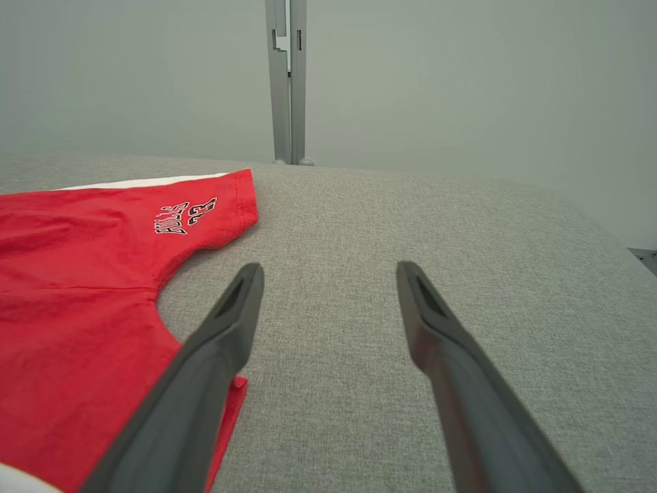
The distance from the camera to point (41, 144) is 79.4 centimetres.
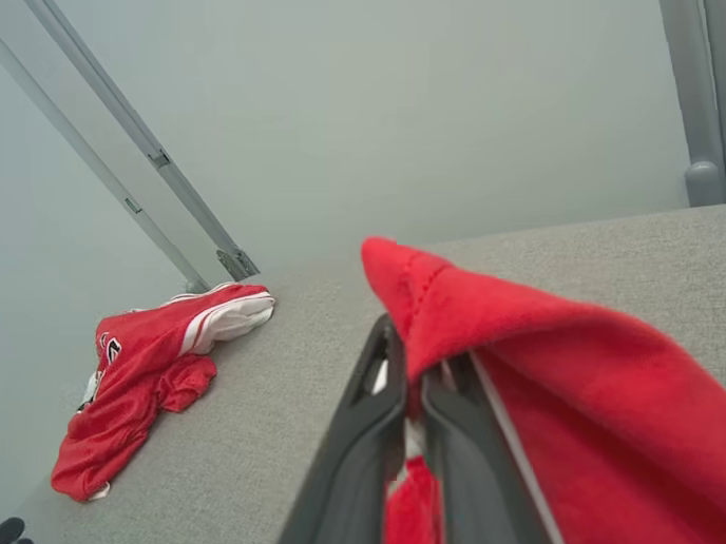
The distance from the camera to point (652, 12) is 53.7 centimetres.
